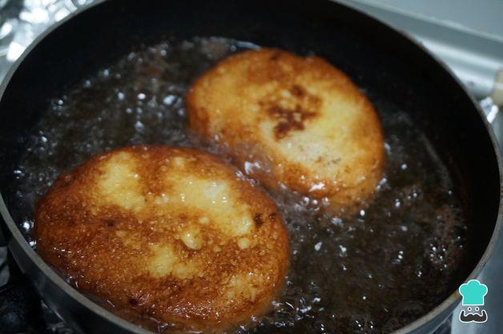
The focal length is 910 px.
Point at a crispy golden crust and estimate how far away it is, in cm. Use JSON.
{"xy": [166, 235], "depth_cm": 38.9}
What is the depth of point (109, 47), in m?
0.477
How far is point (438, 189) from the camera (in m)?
0.447
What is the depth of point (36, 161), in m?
0.431
